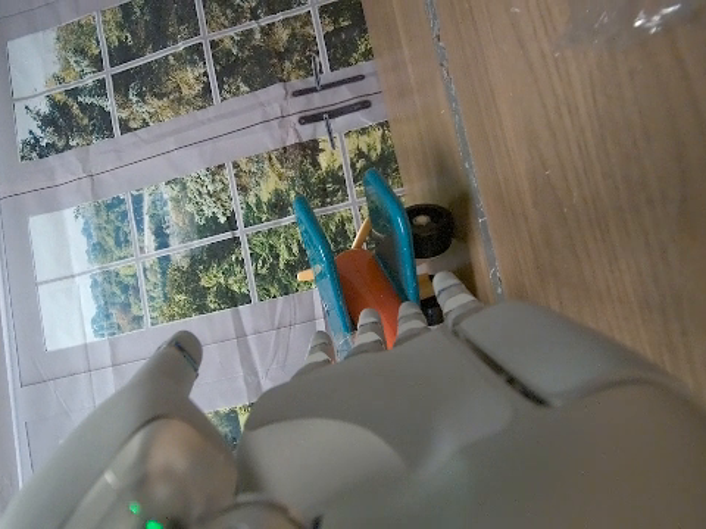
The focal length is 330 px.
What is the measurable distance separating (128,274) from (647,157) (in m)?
0.651

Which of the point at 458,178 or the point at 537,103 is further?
the point at 458,178

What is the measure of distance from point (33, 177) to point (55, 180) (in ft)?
0.156

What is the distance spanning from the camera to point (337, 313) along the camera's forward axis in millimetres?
305

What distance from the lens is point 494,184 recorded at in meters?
0.261

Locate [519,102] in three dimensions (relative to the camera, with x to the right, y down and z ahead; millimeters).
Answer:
(95, -87, 210)

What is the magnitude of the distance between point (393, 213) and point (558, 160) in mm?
121

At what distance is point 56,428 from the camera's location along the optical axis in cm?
51.1

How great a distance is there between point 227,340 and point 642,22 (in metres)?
0.549

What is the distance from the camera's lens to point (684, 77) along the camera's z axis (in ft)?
0.406

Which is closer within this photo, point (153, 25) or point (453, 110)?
point (453, 110)

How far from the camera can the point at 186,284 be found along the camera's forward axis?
1.771 feet

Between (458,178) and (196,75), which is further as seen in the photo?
(196,75)

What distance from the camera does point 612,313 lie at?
0.175 meters

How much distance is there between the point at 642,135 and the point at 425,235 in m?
0.217

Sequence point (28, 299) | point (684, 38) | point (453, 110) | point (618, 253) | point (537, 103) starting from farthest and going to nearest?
point (28, 299) → point (453, 110) → point (537, 103) → point (618, 253) → point (684, 38)

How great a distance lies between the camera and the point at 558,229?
202 mm

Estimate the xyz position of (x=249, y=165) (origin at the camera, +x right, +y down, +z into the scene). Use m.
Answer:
(-0.183, -0.160, 0.556)

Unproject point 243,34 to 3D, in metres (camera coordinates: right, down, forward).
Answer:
(-0.199, -0.379, 0.573)

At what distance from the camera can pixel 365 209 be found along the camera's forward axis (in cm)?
56.4

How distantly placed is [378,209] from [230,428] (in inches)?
17.07

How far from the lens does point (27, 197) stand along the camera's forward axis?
1.782 feet

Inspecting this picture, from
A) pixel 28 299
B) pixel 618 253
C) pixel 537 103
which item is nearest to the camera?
pixel 618 253
